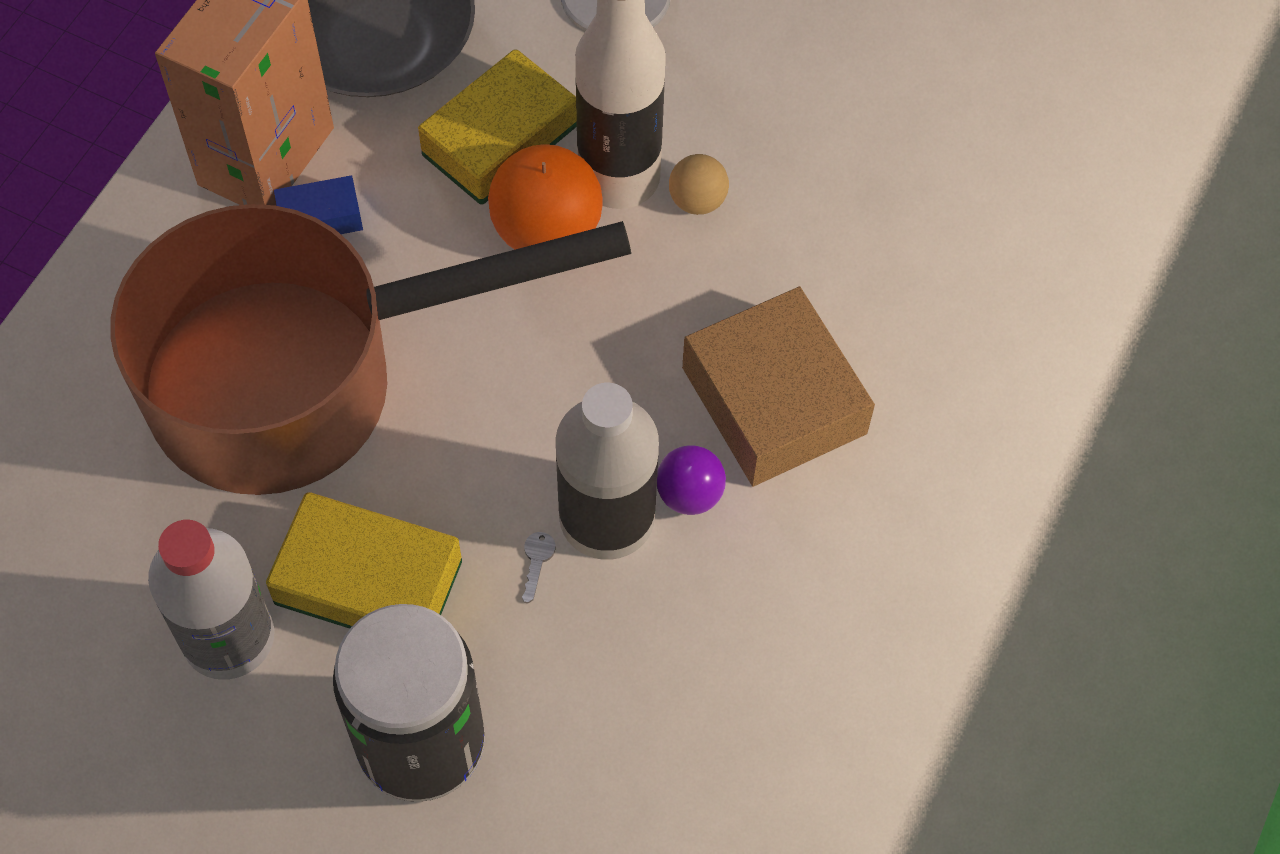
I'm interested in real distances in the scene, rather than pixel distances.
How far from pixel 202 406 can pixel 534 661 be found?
291 millimetres

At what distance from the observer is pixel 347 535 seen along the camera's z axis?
1.278 meters

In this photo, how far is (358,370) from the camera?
126.7 cm

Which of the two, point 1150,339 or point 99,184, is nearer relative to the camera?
point 1150,339

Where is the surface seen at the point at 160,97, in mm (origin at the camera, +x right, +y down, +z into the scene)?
(-540, -371, 2250)

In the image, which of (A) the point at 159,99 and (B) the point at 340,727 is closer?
(B) the point at 340,727

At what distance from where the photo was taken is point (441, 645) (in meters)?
1.134

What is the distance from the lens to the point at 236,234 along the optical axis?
1.343 m

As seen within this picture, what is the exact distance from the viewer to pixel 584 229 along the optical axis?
1.375 metres

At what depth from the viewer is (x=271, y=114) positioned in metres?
1.358

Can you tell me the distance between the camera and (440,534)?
128.0 cm

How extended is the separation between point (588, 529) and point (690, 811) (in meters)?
0.188

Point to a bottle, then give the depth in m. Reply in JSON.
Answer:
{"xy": [210, 600], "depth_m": 1.173}

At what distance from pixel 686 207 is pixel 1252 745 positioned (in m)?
0.524

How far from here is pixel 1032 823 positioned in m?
1.236

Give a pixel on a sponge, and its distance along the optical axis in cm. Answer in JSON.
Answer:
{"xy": [359, 563], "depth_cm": 127.0}

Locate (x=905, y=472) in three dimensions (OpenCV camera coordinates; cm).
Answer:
(17.8, 3.1, 134.4)

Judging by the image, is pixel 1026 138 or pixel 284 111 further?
pixel 1026 138

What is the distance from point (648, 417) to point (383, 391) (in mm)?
215
